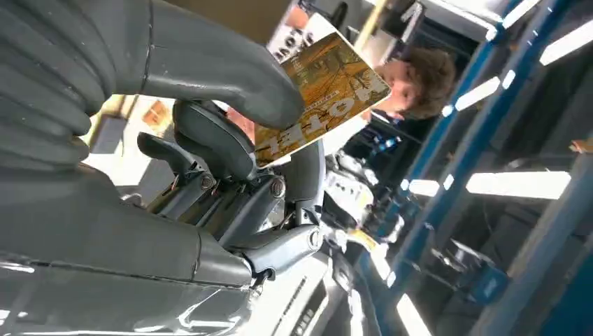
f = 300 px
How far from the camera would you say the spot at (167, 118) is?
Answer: 2.1 feet.
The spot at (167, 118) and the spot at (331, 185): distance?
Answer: 5.1 feet.
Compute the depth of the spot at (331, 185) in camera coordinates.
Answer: 6.9 feet.
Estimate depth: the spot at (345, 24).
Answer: 8.2 feet.
